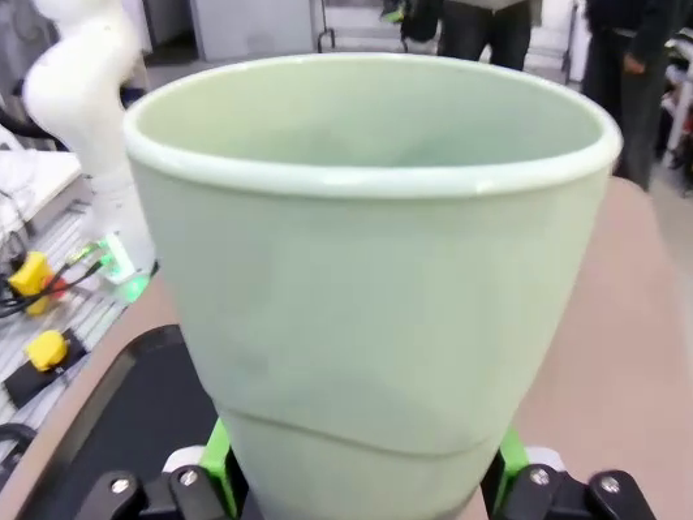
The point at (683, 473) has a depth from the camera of 0.297 m.
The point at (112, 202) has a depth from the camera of 0.647 m.
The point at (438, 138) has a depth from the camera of 0.108 m.
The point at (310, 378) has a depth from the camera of 0.065 m.
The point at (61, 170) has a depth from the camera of 0.936 m.
